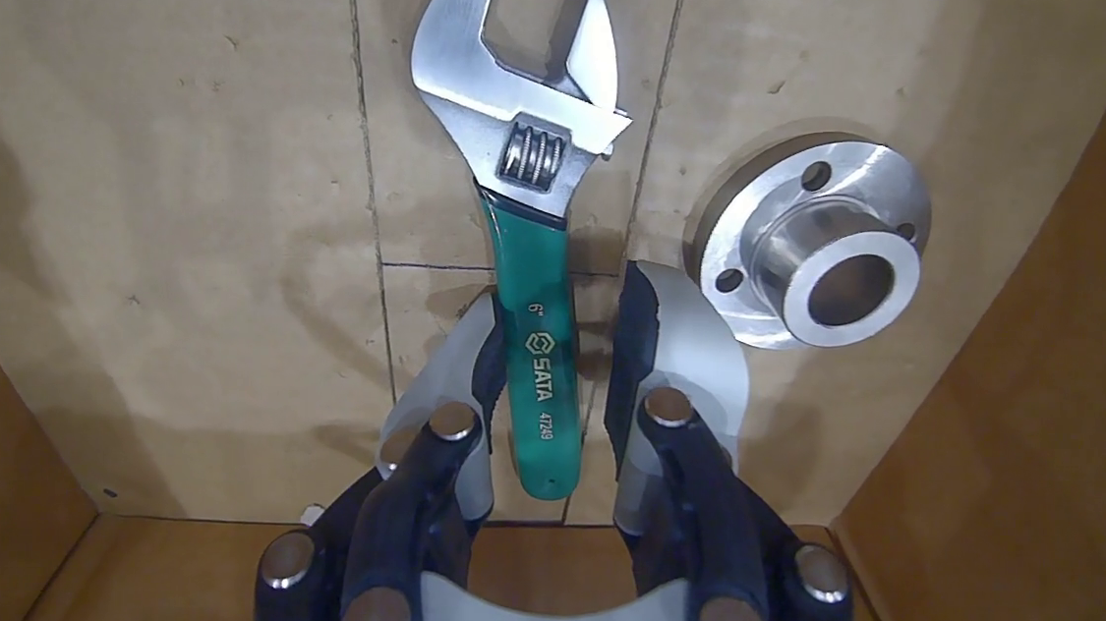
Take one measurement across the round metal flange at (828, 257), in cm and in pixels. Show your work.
True size ≈ 4.7 cm
Opposite edges: (757, 159), (880, 328)
Size in the image = sqrt((880 - 757)^2 + (328 - 159)^2) = 209 px
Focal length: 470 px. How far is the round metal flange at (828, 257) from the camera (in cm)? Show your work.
Depth = focal length * true size / size in the image = 470 * 4.7 / 209 = 10.6 cm
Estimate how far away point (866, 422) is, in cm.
15.8
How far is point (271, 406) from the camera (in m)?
0.14
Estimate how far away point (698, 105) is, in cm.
9.8
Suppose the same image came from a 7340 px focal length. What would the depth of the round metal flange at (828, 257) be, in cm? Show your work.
Depth = focal length * true size / size in the image = 7340 * 4.7 / 209 = 165.1 cm
